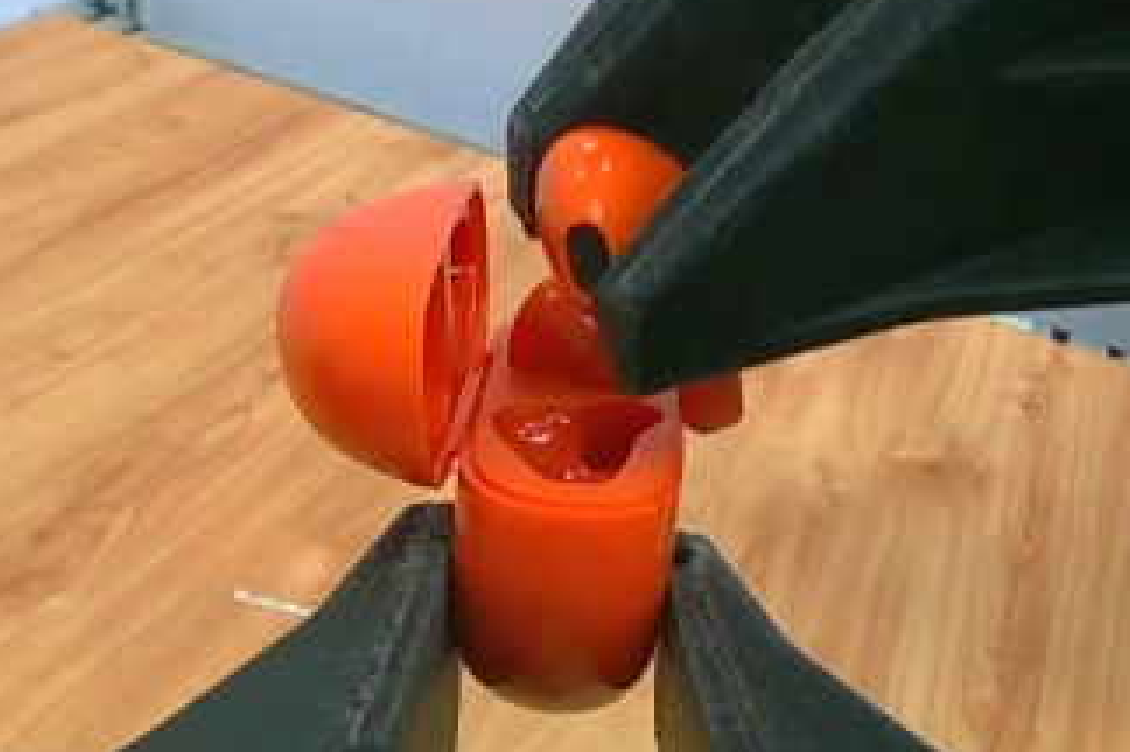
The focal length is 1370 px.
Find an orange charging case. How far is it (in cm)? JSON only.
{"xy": [568, 463], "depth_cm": 11.9}
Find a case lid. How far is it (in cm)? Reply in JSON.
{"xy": [383, 299], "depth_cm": 11.7}
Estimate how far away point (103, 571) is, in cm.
43.9
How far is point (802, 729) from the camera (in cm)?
8.8
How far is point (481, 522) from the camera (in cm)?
11.8
